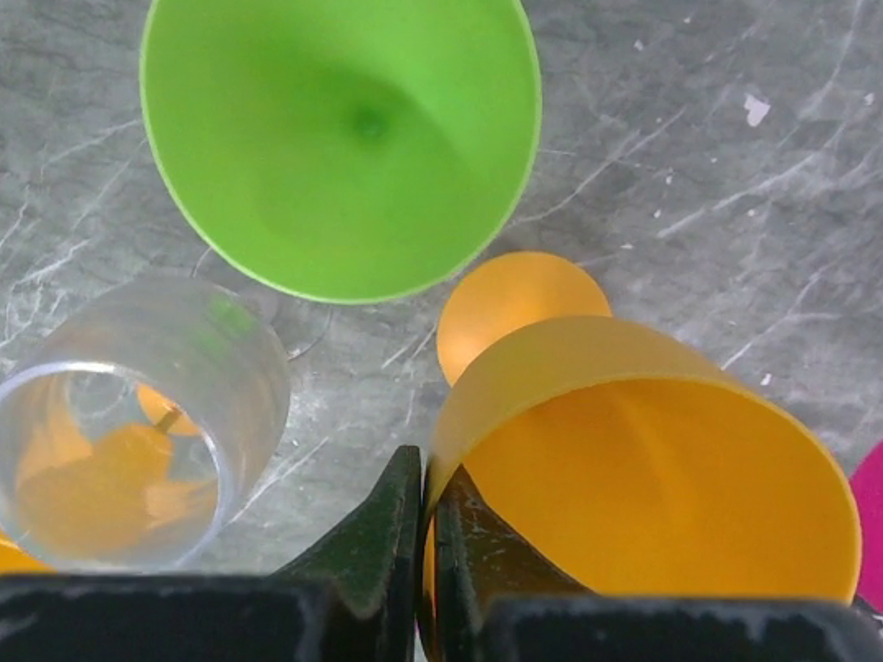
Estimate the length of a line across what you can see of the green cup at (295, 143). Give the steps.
True span ≈ 8.1 cm
Edge pixels: (151, 143), (536, 143)
Span in pixels = 536 - 151 = 385 px
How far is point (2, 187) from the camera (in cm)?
28.9
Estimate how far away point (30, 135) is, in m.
0.28
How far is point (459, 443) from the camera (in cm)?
11.4
